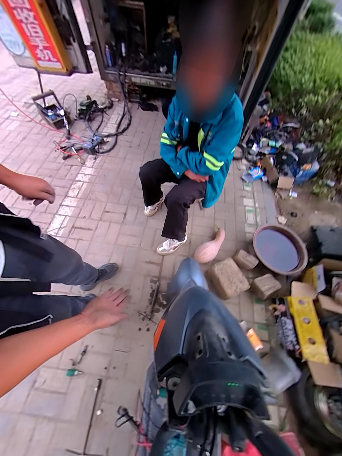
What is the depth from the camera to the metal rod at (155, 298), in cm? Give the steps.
Edges: (158, 281), (150, 320)
True size across the view ~ 29.2 cm
Size in the image = sqrt((158 - 150)**2 + (320 - 281)**2) = 40 px
Focal length ~ 160 px
Depth = focal length * true size / size in the image = 160 * 29.2 / 40 = 116.8 cm
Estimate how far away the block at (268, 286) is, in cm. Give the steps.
Edges: (254, 293), (275, 278)
True size across the view ~ 19.0 cm
Size in the image = sqrt((275 - 254)**2 + (293 - 278)**2) = 26 px
Depth = focal length * true size / size in the image = 160 * 19.0 / 26 = 116.9 cm
